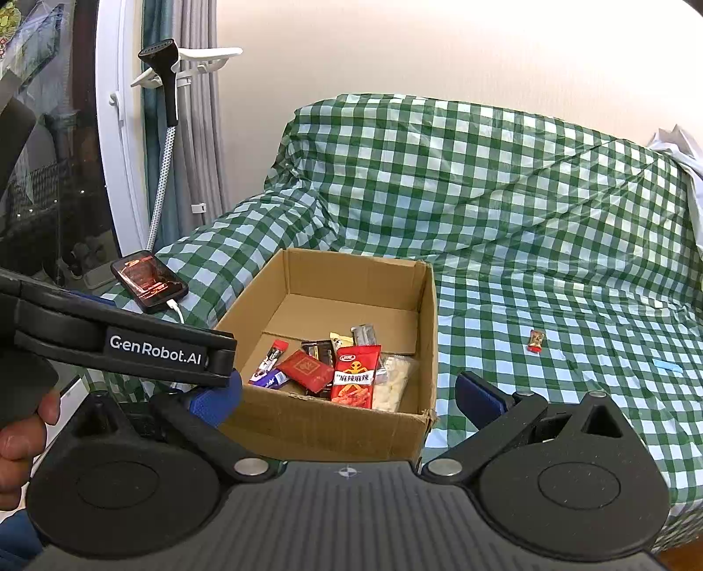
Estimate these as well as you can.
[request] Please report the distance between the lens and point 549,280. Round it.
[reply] 29 inches.
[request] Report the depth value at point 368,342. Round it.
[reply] 20 inches.
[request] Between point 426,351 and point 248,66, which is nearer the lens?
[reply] Point 426,351.
